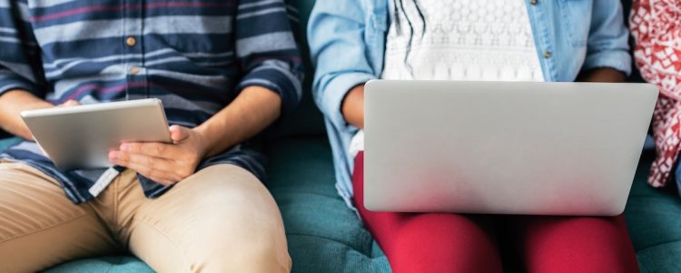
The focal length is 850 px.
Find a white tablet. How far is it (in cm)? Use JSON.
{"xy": [95, 131], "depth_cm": 120.1}
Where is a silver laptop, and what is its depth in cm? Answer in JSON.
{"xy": [503, 146], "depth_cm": 105.4}
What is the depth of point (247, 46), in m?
1.486
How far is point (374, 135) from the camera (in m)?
1.062
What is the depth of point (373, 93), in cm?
102.9
